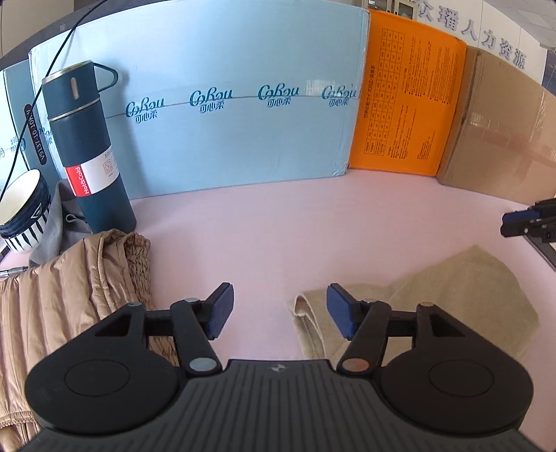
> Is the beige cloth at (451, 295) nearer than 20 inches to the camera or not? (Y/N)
Y.
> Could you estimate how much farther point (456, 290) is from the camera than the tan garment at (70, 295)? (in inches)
2.9 inches.
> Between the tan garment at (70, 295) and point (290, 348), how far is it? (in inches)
8.3 inches.
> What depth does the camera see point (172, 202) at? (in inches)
14.4 inches.
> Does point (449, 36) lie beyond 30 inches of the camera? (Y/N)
N.
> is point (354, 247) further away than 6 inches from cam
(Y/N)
Y.
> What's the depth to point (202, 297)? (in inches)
9.9 inches.
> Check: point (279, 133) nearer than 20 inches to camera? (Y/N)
Y.
